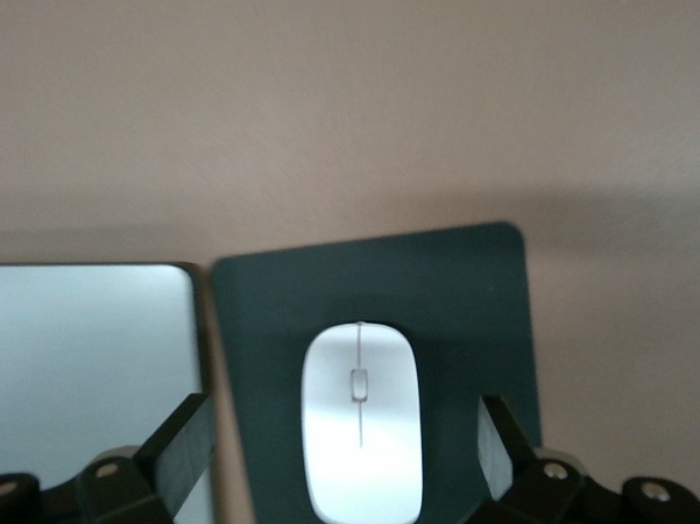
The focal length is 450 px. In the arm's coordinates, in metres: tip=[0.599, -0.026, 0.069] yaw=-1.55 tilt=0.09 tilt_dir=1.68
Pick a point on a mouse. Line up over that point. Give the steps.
Mouse: at (359, 383)
Going straight down, the gripper lands at: (361, 369)
Offset right in the picture ≈ -0.001 m
Offset up in the picture ≈ -0.007 m
Picture right, in the arm's axes = (cos(yaw), sin(yaw)) = (cos(-1.55), sin(-1.55)) = (0.021, -1.000)
Picture up, in the arm's axes = (-sin(yaw), cos(yaw)) = (1.000, 0.021)
Move = offset right · picture right + offset up · picture up = -0.001 · (0.021, -1.000) + (-0.007) · (1.000, 0.021) = (-0.007, 0.001) m
Target = tip + move = (0.599, -0.026) + (-0.007, 0.001) = (0.592, -0.025) m
Distance to move = √((-0.007)² + 0.001²) = 0.007 m
Lined up already (within 0.02 m)? 0.007 < 0.02, so yes
